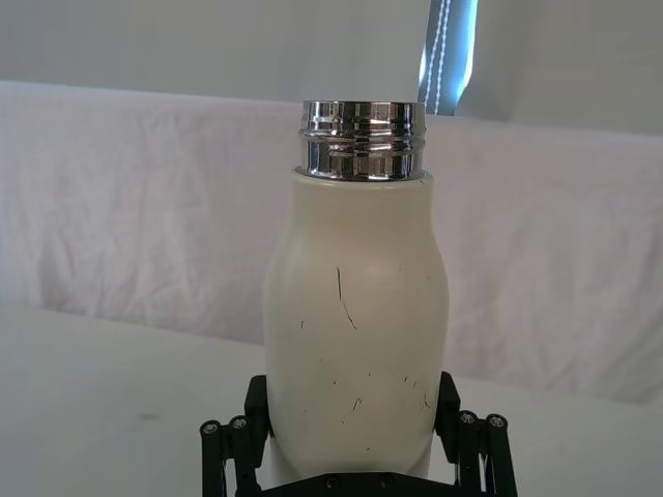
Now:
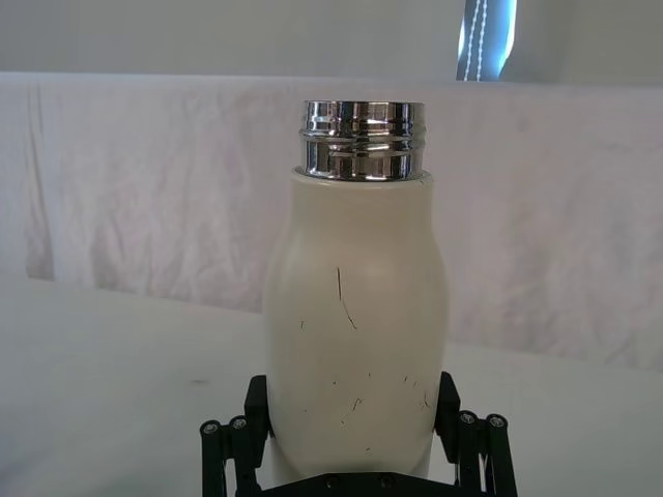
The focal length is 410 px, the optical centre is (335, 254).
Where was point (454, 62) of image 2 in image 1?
[415, 87]
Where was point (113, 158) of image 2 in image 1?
[63, 173]
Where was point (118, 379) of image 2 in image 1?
[61, 415]
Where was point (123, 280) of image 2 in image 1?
[73, 298]
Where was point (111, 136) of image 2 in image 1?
[61, 150]
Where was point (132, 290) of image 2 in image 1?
[82, 309]
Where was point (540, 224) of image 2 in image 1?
[491, 254]
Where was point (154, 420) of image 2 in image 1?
[98, 462]
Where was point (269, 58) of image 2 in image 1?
[233, 72]
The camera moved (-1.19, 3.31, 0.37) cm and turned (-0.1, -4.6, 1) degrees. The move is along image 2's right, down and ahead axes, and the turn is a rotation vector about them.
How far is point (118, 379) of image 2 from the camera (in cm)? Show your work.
In image 1: (61, 415)
Lens distortion: small
Corrected for the turn = (61, 415) rotated by (0.1, 4.6, -1) degrees = (109, 411)
Shift in y = 411 - 379 = 32 px
Pixels from centre = 411 - 254 = 157 px
Depth = (focal length · move down - pixels from centre · move ahead) / shift = (410 · 3.31 - 157 · 0.37) / 32 = (1357.1 - 58.09) / 32 = 1299.01 / 32 = 40.6 cm
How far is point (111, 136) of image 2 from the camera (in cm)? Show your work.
In image 1: (61, 150)
Lens distortion: small
Corrected for the turn = (61, 150) rotated by (0.1, 4.6, -1) degrees = (105, 159)
Shift in y = 159 - 136 = 23 px
Pixels from centre = 159 - 254 = -95 px
Depth = (focal length · move down - pixels from centre · move ahead) / shift = (410 · 3.31 - (-95) · 0.37) / 23 = (1357.1 - (-35.15)) / 23 = 1392.25 / 23 = 60.5 cm
